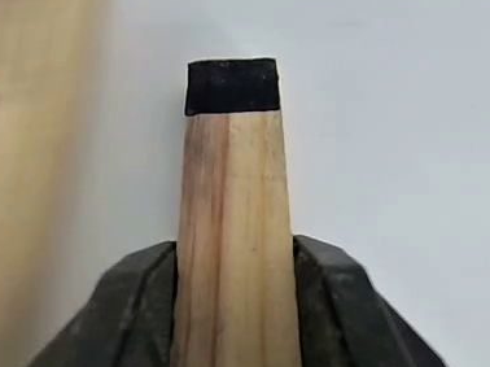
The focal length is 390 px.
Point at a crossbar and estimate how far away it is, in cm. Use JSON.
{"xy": [230, 253], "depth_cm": 9.1}
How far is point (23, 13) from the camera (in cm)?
11.8
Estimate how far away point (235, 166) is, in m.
0.101
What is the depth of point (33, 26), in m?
0.116
